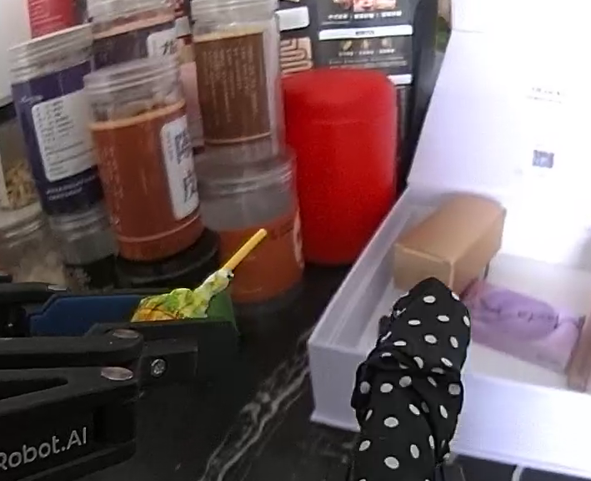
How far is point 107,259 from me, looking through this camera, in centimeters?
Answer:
33.8
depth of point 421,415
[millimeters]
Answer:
110
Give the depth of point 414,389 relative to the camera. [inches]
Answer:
4.5
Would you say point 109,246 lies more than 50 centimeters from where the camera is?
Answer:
no
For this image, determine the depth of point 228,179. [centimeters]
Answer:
33.7
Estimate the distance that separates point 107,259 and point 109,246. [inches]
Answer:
0.4
